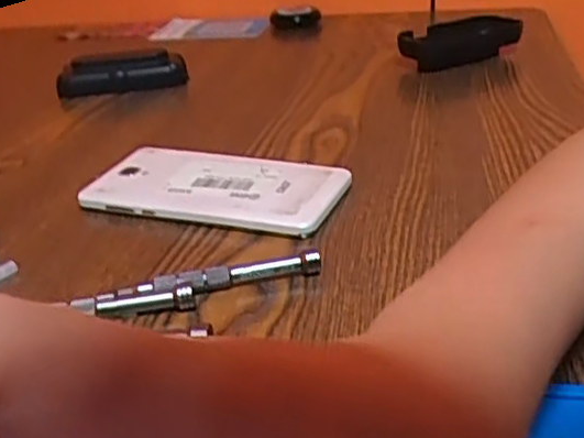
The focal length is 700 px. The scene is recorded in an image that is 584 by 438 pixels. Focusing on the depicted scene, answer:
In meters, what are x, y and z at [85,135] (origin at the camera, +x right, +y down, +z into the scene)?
(-0.154, -0.062, 0.521)

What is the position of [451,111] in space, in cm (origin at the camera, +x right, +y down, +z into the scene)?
(11.5, -7.7, 50.6)

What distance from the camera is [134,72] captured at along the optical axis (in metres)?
0.603

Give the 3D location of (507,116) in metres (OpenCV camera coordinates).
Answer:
(0.147, -0.070, 0.477)

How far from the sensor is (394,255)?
1.080 feet

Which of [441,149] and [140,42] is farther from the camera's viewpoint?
[140,42]

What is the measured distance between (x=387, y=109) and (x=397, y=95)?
0.183 ft

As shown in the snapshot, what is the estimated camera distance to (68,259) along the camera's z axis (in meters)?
0.352

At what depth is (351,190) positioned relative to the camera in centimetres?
39.8

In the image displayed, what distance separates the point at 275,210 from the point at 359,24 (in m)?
0.459

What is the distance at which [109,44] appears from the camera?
81.7 centimetres

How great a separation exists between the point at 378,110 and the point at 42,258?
0.873ft

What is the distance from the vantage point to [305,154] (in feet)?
1.479

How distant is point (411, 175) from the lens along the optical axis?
0.403 metres

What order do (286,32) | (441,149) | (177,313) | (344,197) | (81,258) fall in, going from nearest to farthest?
(177,313) < (81,258) < (344,197) < (441,149) < (286,32)

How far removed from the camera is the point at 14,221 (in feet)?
1.275

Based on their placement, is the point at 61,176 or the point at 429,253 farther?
the point at 61,176

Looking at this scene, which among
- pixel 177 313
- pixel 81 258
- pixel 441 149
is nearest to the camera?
pixel 177 313

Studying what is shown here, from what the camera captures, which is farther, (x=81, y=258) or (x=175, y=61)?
(x=175, y=61)

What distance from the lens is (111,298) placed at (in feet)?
0.993

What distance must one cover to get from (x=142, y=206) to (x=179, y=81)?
258 millimetres

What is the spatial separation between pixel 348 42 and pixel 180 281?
45.9 centimetres

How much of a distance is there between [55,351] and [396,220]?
0.288 meters
